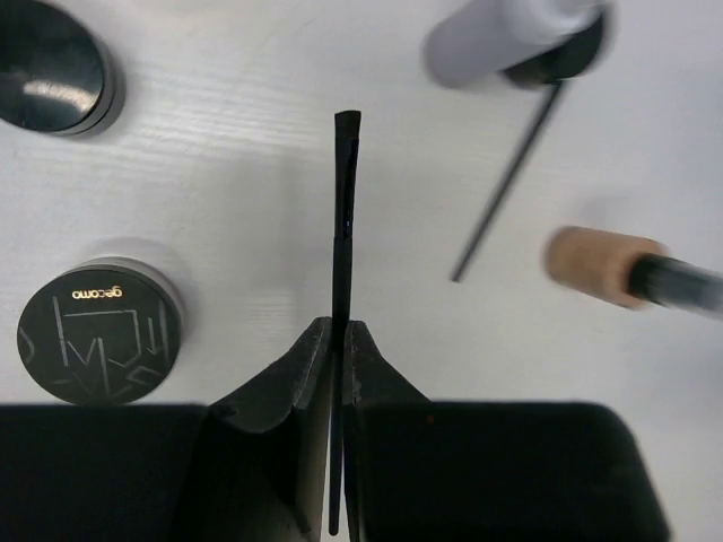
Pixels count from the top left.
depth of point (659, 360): 302mm.
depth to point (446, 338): 254mm.
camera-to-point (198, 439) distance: 32mm.
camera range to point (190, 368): 221mm.
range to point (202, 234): 208mm.
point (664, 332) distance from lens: 297mm.
